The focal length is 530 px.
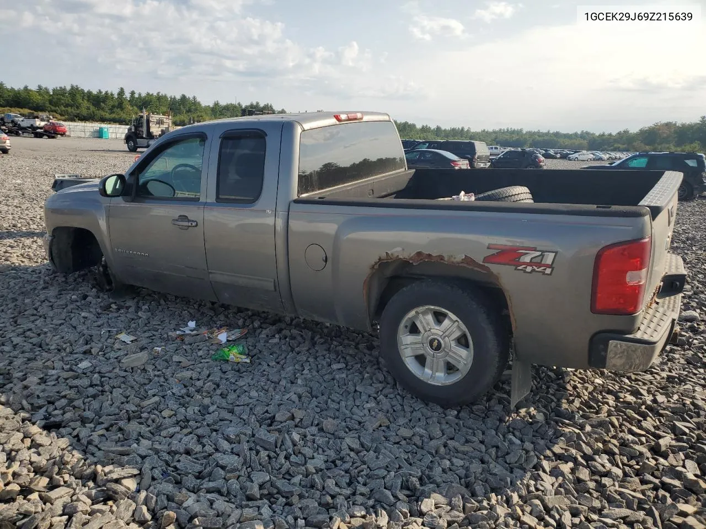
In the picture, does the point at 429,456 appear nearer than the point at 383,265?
Yes

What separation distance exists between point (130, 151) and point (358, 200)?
3616 cm

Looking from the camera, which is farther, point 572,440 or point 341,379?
point 341,379

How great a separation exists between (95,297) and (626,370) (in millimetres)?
5153

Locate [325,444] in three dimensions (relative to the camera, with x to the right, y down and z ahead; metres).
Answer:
(-0.17, 1.13, 3.33)

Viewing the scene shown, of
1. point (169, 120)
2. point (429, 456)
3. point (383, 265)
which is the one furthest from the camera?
point (169, 120)

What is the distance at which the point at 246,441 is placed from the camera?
333cm

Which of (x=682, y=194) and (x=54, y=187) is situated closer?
(x=54, y=187)

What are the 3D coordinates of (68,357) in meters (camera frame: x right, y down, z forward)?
(-2.35, 0.77, 4.39)

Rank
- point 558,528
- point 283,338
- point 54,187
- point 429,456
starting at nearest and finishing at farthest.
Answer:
1. point 558,528
2. point 429,456
3. point 283,338
4. point 54,187

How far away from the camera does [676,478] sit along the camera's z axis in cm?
306

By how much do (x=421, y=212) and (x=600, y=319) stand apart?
50.2 inches

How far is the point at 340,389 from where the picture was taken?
13.2 ft

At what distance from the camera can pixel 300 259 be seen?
411 cm

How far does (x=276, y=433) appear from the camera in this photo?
3408 millimetres

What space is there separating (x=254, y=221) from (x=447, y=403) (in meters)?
2.05

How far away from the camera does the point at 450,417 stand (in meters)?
3.62

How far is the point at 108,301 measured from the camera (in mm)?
5656

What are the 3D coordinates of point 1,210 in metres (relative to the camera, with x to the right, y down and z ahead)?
(-7.26, -1.11, 10.97)

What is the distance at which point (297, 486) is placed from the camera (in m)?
2.94

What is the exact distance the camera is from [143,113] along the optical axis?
3525 centimetres

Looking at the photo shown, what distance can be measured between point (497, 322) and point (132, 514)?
2.38 m

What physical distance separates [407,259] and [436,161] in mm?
17733
